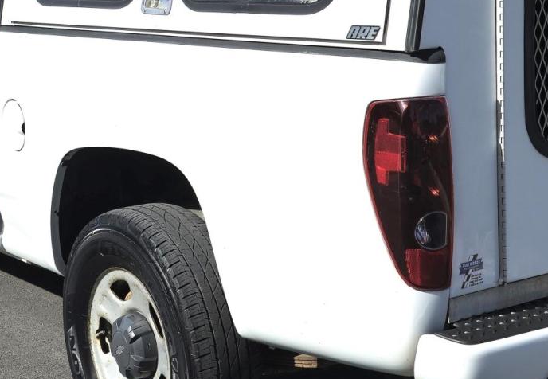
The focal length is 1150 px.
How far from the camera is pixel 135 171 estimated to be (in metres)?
4.33

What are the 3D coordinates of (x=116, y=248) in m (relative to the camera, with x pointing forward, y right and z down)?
(3.76, -0.51, 0.19)

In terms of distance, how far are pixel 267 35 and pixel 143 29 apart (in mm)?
672

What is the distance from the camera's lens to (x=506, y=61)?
308 centimetres

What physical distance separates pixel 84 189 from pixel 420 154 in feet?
5.67

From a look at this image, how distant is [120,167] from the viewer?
428 cm

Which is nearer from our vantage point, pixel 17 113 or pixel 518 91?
pixel 518 91

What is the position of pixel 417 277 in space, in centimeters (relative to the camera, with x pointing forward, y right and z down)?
(300, 38, 23)

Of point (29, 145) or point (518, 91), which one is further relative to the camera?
point (29, 145)

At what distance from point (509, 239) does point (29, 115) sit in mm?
1978

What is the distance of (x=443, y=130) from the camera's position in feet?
9.68

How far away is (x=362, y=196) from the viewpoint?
9.89ft

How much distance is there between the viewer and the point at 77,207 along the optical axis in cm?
433

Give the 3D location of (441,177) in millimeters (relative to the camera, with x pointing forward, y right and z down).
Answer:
(2970, 436, -30)

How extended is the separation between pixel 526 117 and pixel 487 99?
156 mm

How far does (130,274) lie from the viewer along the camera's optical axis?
12.5 ft

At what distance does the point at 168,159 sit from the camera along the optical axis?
3.64m

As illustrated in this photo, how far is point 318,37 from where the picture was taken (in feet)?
10.4

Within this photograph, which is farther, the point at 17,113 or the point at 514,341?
the point at 17,113

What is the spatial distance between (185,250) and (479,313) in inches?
37.6

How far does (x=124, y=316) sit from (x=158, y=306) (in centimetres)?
29
